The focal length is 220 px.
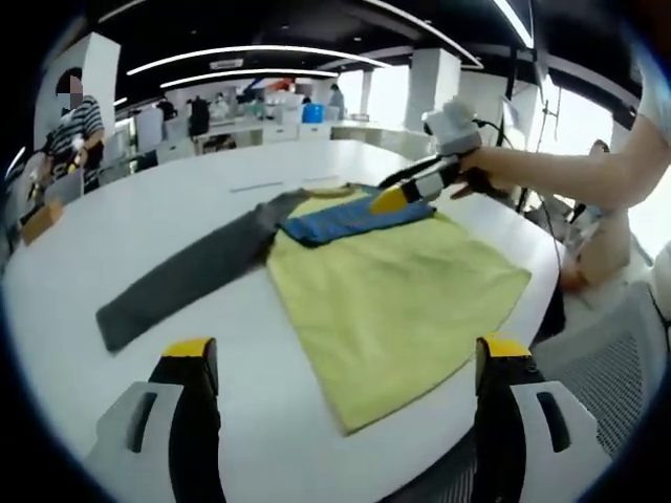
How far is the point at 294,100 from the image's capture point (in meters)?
2.030

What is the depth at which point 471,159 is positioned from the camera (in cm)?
25.0

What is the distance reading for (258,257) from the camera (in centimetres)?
28.5

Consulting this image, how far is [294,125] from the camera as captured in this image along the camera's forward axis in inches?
83.03

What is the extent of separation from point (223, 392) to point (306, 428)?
0.077m

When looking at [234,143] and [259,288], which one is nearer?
[259,288]

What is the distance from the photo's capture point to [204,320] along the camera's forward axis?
198 mm

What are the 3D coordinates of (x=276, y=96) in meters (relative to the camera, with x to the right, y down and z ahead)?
(-1.897, -4.168, 4.886)

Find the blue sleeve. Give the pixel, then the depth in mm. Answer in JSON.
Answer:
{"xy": [346, 220], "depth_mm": 357}

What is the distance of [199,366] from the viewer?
0.067 m

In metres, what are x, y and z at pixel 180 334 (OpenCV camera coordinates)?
(-0.174, 0.092, 0.175)

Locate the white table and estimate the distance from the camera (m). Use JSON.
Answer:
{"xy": [315, 157], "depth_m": 0.746}

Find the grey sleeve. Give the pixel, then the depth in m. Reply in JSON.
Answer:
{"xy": [199, 272], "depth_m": 0.243}

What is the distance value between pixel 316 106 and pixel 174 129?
1.610m

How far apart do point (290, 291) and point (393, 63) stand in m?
5.927

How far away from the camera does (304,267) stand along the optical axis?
10.90 inches

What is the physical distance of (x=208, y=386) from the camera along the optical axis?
0.061m

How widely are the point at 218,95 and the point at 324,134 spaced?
14.839 ft

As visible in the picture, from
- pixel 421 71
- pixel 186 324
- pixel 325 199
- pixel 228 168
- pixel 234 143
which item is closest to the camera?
pixel 186 324

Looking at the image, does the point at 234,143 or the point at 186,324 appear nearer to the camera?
the point at 186,324
